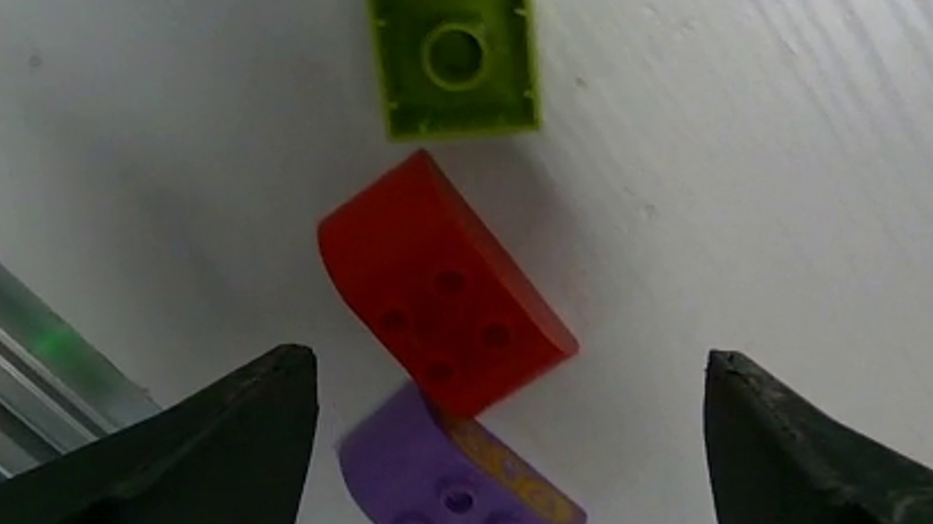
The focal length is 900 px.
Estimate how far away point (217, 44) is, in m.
0.194
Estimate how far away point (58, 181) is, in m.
0.207
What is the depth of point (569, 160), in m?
0.206
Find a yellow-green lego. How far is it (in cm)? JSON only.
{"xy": [455, 30], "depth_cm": 17.3}
